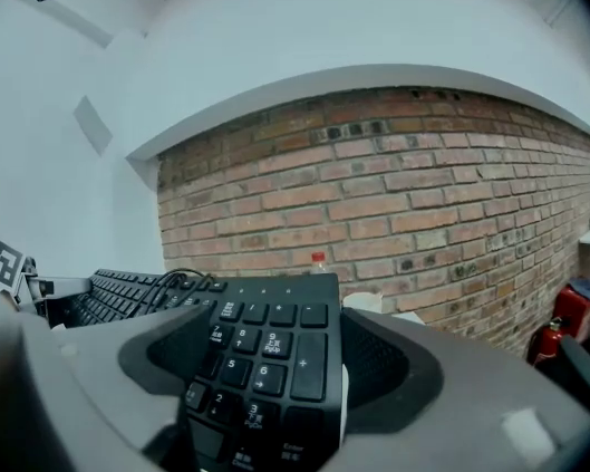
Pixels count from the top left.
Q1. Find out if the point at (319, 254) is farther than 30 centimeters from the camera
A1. Yes

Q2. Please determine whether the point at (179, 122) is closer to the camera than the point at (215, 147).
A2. Yes

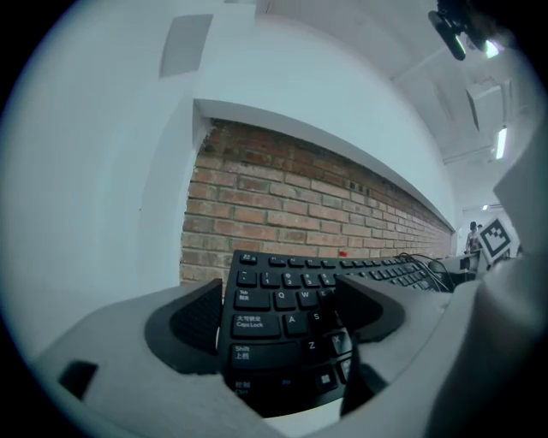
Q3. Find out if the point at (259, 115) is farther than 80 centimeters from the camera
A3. No

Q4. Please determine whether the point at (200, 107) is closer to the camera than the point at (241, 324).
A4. No

